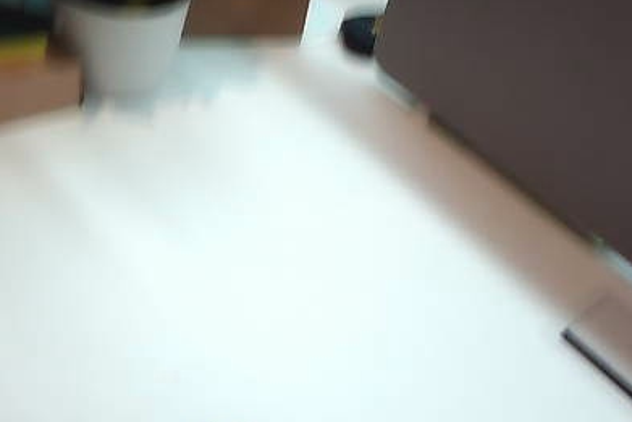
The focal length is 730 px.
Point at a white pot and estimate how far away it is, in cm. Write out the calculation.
Pixel: (126, 46)
Edges: (68, 47), (178, 45)
Size in pixels = sqrt((178 - 68)^2 + (47 - 45)^2) = 110 px
Real size ≈ 11.9 cm
Depth = focal length * real size / size in pixels = 730 * 11.9 / 110 = 79.0 cm
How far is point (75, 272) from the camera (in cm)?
66.0
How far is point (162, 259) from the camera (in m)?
0.689
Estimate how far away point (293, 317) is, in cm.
66.6
